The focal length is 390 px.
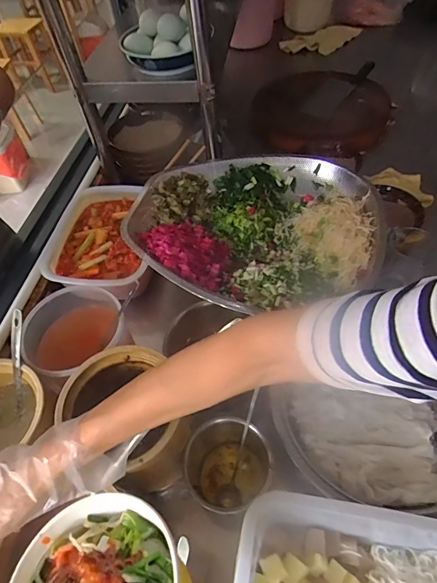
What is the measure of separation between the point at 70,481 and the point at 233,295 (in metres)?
0.359

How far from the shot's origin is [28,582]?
0.300 m

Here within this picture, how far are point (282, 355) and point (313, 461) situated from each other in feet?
0.940

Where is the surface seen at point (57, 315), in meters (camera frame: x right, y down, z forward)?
(-0.292, 0.043, 0.711)

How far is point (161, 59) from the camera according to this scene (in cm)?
74.8

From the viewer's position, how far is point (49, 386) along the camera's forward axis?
0.619 meters

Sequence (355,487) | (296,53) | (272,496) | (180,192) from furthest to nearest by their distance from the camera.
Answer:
(296,53), (180,192), (355,487), (272,496)

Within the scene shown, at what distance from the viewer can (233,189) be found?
781 millimetres

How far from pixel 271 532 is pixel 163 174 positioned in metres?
0.636

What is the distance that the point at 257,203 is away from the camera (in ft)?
2.498

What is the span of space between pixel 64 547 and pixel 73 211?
2.362 ft

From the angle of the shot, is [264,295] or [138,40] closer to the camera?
[264,295]

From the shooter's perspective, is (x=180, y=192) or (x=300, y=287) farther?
(x=180, y=192)

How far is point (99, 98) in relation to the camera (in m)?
0.830

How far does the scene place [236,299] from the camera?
62.8 centimetres

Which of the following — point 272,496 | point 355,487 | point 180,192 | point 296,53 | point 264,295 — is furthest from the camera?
point 296,53

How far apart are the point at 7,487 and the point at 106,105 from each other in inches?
30.26

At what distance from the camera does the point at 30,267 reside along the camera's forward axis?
82.5 cm

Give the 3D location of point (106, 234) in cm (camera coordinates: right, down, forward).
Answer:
(-23.9, -12.2, 83.2)

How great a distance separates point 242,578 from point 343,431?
0.241 m

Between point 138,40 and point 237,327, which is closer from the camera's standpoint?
point 237,327

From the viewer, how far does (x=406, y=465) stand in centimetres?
52.8

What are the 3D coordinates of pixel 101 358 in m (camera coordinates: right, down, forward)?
(-0.160, 0.092, 0.536)
